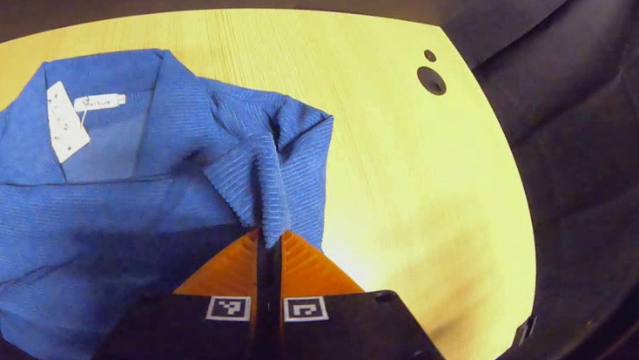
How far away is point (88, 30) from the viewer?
6.90 inches

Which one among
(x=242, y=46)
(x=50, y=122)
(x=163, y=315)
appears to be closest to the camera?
(x=163, y=315)

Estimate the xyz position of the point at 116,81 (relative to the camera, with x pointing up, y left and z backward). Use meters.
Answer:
(0.087, 0.166, -0.170)

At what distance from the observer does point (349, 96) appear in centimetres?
29.3

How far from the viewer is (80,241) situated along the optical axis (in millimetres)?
134

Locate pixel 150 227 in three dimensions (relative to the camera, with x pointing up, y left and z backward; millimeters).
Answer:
(-41, 110, -160)

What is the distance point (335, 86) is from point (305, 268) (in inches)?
9.22

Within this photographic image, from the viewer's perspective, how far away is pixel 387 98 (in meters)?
0.314

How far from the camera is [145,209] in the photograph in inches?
6.39

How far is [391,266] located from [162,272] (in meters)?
0.206

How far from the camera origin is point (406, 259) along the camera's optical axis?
275 mm

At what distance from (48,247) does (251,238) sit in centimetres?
15.2

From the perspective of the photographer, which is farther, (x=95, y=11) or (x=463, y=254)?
(x=463, y=254)

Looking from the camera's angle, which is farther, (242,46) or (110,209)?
(242,46)

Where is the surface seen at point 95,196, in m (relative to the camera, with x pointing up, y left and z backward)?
(-0.021, 0.151, -0.147)

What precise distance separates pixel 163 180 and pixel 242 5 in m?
0.237

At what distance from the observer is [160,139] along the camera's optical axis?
0.180 m

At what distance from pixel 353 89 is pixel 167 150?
21.1 centimetres

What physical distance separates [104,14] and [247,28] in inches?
6.48

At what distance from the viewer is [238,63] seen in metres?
0.245

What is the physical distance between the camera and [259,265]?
0.118 metres

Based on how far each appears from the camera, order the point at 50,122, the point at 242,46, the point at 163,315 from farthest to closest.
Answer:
the point at 242,46
the point at 50,122
the point at 163,315

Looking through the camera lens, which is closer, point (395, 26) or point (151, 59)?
point (151, 59)
